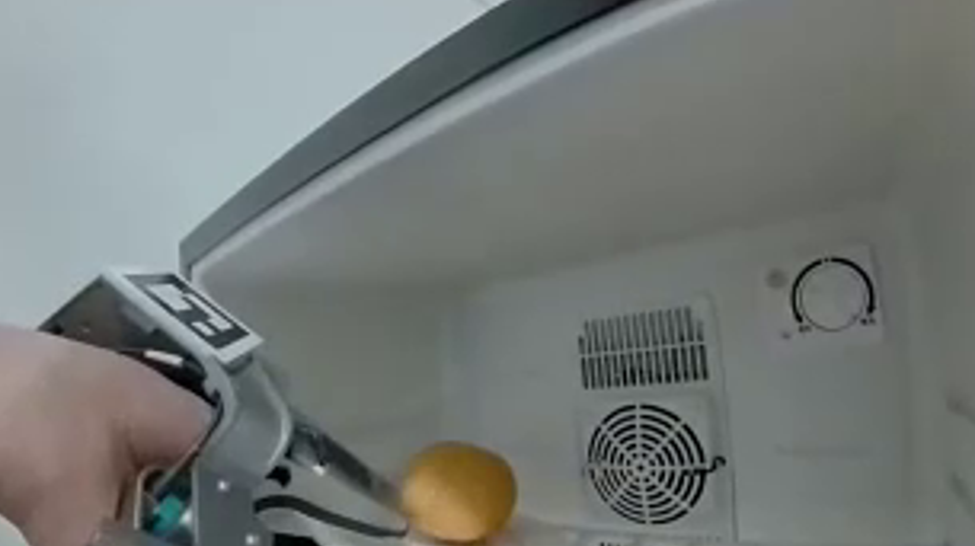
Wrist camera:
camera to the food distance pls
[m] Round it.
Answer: The depth is 0.25 meters.
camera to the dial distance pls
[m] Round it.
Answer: The depth is 0.22 meters.
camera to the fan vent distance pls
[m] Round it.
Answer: The depth is 0.28 meters.
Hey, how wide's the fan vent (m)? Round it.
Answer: 0.08 meters or so.
